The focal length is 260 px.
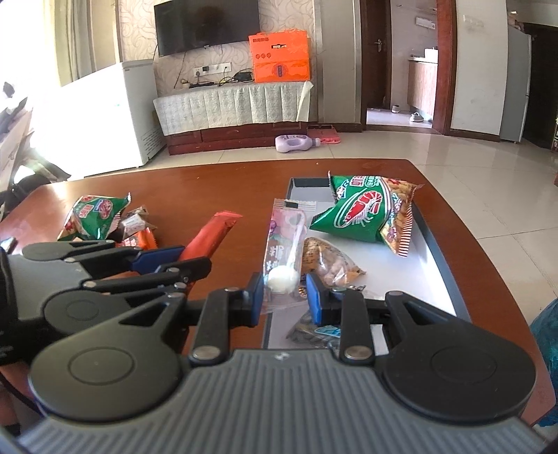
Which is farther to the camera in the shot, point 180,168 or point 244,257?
point 180,168

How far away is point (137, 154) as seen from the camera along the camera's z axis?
1791mm

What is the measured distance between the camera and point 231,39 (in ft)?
5.911

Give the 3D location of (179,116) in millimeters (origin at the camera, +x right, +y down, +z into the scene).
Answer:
(-855, -787, 1854)

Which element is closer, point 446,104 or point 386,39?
point 446,104

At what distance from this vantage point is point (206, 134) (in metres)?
1.961

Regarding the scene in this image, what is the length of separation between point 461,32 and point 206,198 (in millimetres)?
2911

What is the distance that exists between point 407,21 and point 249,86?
2.836 meters

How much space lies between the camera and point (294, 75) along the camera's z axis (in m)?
1.682

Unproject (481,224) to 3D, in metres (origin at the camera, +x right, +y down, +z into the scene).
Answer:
(1.008, 0.053, 1.042)

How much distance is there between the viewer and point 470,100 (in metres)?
2.054

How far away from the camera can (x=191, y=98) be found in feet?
5.795

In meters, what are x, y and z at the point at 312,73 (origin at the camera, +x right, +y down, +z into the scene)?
(0.237, -1.218, 1.989)

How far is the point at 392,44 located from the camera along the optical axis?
2829mm

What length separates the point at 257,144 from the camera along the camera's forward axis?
6.598ft

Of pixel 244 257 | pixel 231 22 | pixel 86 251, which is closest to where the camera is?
pixel 86 251

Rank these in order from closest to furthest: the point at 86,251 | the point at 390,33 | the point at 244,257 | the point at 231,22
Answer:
the point at 86,251 → the point at 244,257 → the point at 231,22 → the point at 390,33

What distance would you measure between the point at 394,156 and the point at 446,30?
164.6 centimetres

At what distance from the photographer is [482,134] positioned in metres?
2.239

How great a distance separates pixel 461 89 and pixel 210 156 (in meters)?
2.601

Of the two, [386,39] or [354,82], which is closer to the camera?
[354,82]

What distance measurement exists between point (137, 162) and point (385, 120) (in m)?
2.655

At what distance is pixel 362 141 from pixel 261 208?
1.875 meters
